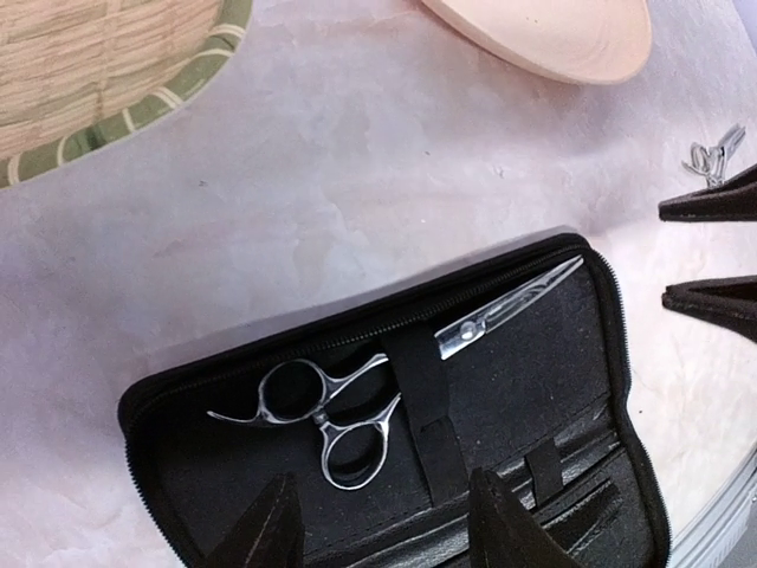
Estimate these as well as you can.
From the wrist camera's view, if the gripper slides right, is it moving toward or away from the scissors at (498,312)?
toward

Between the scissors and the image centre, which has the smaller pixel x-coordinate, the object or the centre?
the centre

